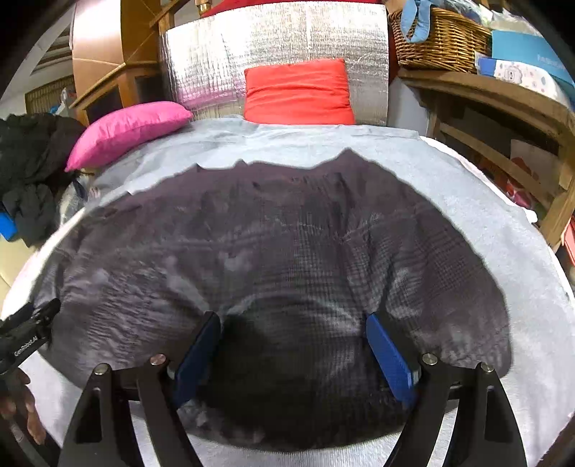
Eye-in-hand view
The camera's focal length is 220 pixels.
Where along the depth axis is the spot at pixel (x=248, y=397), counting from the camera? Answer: About 8.0 centimeters
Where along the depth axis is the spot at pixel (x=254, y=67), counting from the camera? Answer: About 67.2 centimeters
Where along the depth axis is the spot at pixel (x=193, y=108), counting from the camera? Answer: About 80.9 centimeters
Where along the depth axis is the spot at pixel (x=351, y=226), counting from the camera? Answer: About 15.9 centimeters
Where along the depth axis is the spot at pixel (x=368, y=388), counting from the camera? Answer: About 8.1 centimeters
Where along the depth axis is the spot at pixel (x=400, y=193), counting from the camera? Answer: About 17.9 centimeters
